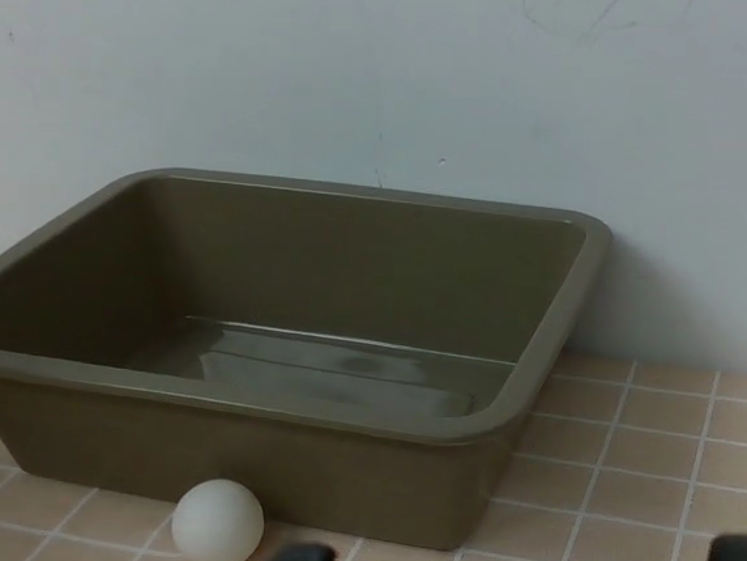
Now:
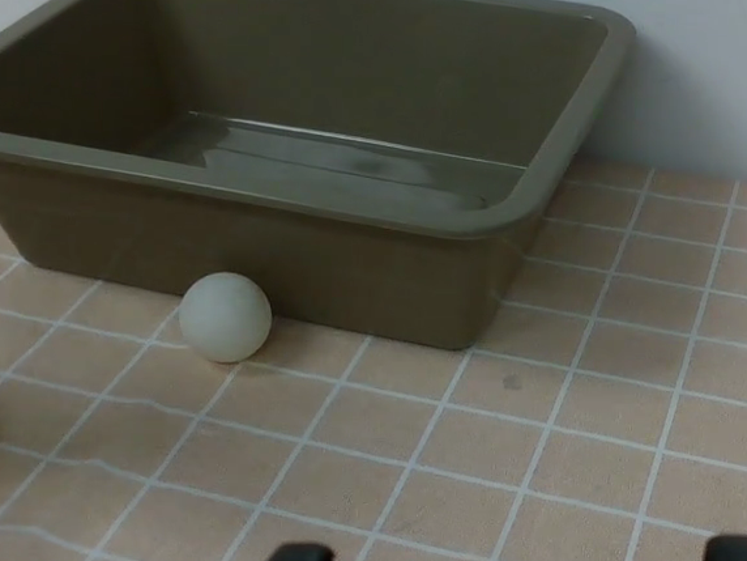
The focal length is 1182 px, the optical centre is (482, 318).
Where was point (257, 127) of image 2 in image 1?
[252, 330]
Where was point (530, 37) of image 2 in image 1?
[512, 241]
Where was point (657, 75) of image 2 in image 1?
[635, 273]
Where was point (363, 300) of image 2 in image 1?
[354, 503]
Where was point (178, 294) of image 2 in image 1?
[172, 501]
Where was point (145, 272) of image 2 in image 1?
[140, 480]
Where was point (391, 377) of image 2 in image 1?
out of view
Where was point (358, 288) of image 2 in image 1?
[349, 492]
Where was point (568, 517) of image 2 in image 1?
out of view
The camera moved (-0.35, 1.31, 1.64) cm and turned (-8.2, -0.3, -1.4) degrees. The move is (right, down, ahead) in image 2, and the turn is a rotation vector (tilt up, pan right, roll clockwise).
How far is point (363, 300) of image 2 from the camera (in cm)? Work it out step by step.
In image 1: (354, 503)
Lens distortion: small
Without the rotation = (354, 503) rotated by (8.2, 0.3, 1.4) degrees = (359, 329)
Parallax in y = 329 − 300 = 29 px
Pixels from centre = 329 − 318 = 11 px
Depth = (focal length × move down − pixels from centre × move ahead) ÷ parallax = (1182 × 1.31 − 11 × 1.64) ÷ 29 = (1548.42 − 18.04) ÷ 29 = 1530.38 ÷ 29 = 52.8 cm
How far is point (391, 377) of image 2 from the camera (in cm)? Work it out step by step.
In image 1: out of view, so can't triangulate
Depth by eye ≈ 53.1 cm
